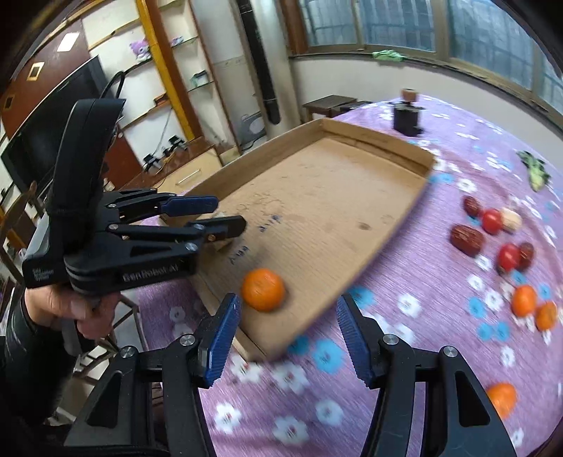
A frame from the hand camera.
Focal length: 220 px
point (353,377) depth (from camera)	131 mm
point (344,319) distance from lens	104 mm
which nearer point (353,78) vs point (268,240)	Point (268,240)
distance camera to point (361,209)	229 mm
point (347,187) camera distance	256 mm
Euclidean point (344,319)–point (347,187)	191 mm
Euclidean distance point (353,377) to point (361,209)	171 mm
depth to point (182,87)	1329 mm
